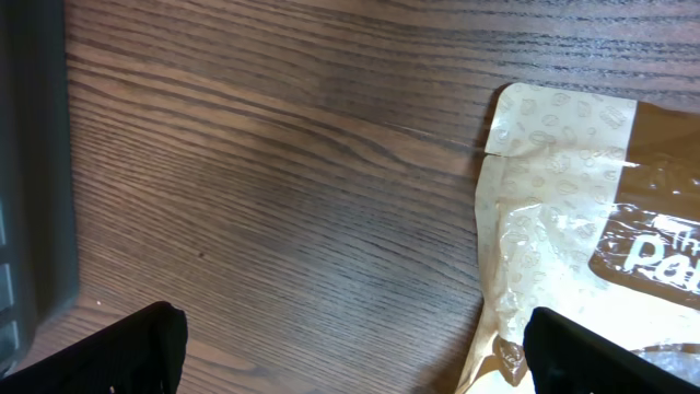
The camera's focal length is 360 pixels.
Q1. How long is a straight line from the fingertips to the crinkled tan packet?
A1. 0.114 metres.

